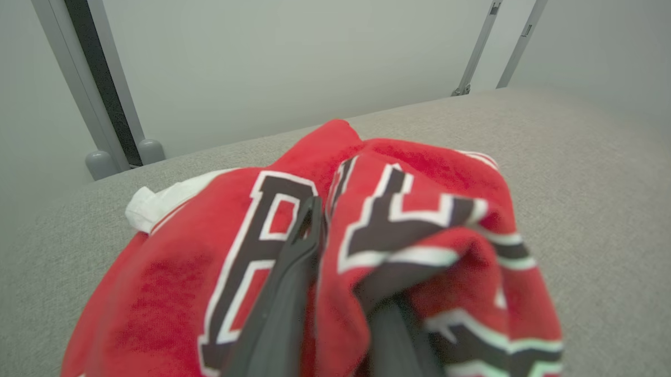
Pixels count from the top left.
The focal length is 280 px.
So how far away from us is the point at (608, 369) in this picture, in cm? 15.3 centimeters.
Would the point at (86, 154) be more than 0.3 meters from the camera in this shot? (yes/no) Yes.
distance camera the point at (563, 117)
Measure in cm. 47.5 centimeters.
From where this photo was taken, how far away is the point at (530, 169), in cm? 31.6 centimeters.
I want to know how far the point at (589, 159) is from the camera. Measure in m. 0.356 meters.
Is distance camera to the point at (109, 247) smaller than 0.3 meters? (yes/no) Yes.
